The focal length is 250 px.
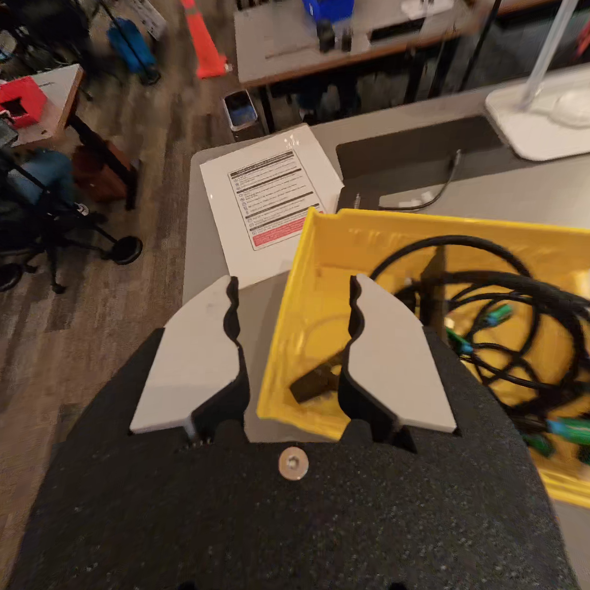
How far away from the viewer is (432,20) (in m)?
1.238

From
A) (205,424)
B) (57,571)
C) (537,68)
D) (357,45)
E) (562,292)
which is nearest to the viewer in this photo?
(57,571)

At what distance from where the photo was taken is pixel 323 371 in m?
0.257

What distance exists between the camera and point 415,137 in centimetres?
41.9

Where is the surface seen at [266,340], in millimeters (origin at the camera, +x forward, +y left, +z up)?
(323, 37, -60)

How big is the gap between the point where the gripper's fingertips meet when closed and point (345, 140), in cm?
40.6

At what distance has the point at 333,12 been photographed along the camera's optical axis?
1338mm

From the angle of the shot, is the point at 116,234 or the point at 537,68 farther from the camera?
the point at 116,234

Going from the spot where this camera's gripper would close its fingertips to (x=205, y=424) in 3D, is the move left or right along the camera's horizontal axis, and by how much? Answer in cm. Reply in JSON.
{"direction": "left", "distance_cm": 2.3}

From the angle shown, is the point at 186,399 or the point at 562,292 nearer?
the point at 186,399

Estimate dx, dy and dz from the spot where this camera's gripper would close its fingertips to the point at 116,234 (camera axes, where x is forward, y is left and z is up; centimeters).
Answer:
(182.6, 141.6, 47.6)

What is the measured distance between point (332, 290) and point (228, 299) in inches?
9.56

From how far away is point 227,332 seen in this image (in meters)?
0.091

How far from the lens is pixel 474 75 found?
2.078 meters

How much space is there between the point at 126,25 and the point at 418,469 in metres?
4.370

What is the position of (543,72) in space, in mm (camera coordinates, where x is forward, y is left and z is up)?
(361, -361, 324)

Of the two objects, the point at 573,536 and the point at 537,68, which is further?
the point at 537,68

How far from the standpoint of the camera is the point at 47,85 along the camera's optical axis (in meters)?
1.611

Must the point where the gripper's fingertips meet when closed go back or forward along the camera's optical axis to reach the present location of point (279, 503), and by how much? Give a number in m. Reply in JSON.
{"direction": "back", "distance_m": 0.100}

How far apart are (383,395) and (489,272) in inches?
8.61

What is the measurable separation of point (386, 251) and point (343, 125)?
305 millimetres

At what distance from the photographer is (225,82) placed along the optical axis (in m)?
2.559

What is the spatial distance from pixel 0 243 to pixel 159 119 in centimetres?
181.4

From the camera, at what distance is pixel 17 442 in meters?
1.431

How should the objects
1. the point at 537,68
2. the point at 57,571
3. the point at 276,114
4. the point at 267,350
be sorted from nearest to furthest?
the point at 57,571
the point at 267,350
the point at 537,68
the point at 276,114

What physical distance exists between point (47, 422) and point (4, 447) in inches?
10.62

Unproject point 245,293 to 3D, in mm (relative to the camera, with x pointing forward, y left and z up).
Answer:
(353, 71, 3)
